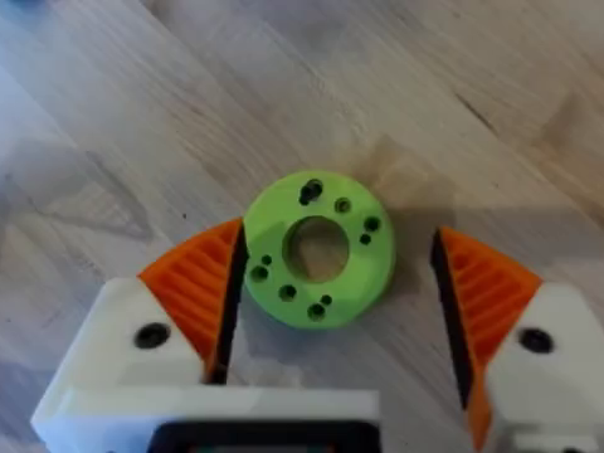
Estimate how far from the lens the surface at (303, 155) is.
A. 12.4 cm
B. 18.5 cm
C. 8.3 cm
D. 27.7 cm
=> D
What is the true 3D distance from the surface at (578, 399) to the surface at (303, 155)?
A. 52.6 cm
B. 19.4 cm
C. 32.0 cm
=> B
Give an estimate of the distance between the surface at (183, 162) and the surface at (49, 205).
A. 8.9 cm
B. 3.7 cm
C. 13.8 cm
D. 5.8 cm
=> A
